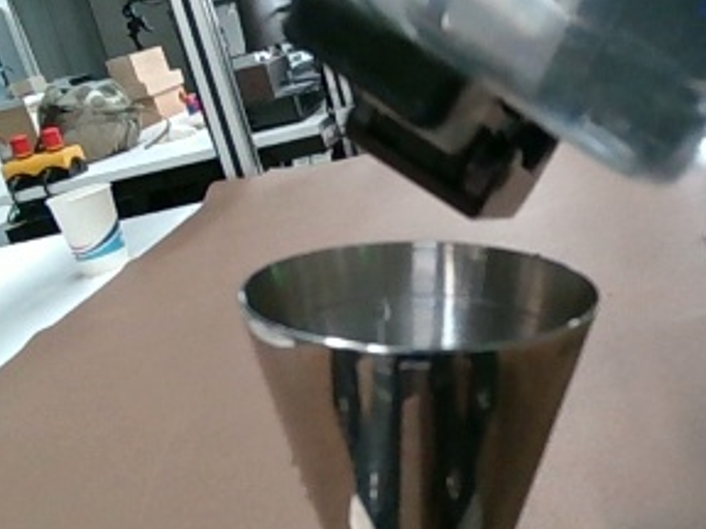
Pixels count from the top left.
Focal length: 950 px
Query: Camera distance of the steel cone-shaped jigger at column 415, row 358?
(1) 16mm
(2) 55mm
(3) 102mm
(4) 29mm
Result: (3)
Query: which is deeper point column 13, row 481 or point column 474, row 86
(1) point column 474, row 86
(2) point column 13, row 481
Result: (2)
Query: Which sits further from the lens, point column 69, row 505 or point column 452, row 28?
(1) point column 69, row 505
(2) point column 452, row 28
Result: (1)
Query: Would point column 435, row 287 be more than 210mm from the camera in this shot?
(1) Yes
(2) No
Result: (2)
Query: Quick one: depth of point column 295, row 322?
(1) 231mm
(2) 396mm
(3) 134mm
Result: (3)
